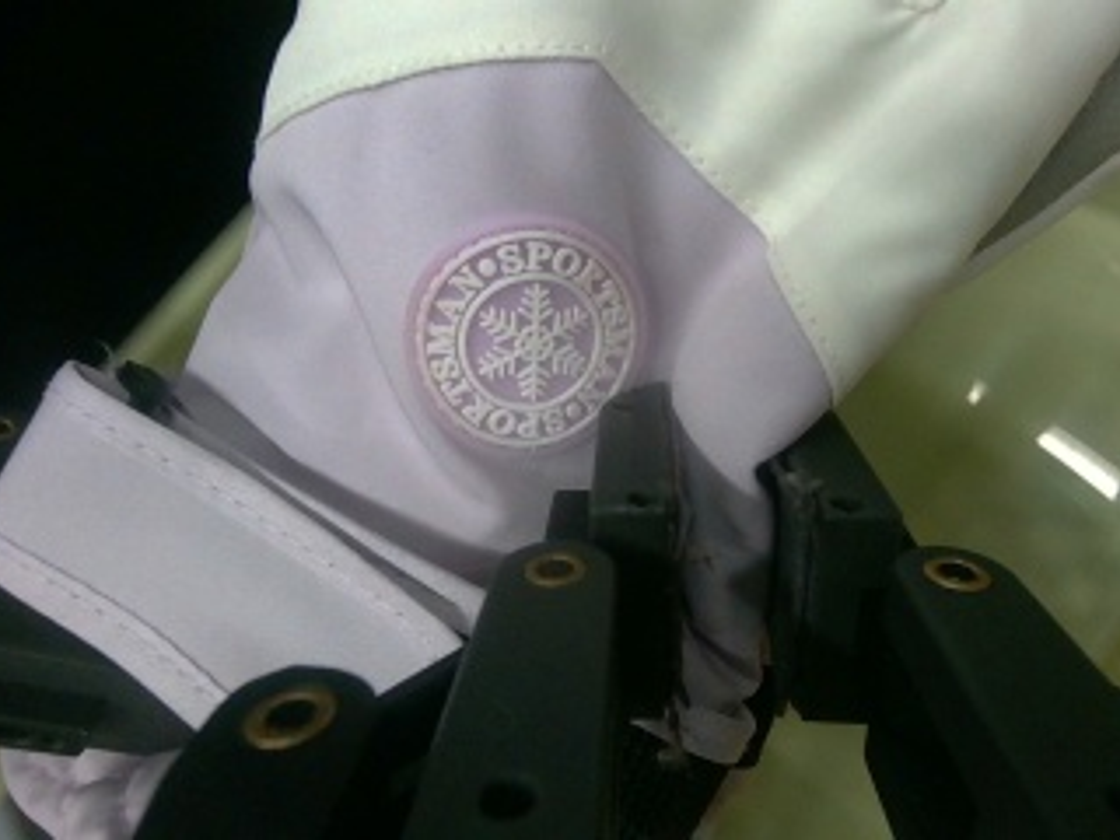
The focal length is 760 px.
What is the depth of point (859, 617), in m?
0.08
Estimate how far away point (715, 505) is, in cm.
9.2
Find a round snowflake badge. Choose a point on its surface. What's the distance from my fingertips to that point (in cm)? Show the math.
Where the fingertips would meet: pixel (696, 463), depth: about 11.2 cm
Round snowflake badge: pixel (530, 341), depth: about 9.2 cm
Forward = object depth - fingertip depth = 9.2 - 11.2 = -2.0 cm
Right of the fingertips: about -2.2 cm
Down from the fingertips: about -1.6 cm
Distance = sqrt(forward^2 + right^2 + down^2) = sqrt((-2.0)^2 + (-2.2)^2 + (-1.6)^2) = 3.4 cm
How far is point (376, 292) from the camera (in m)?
0.09
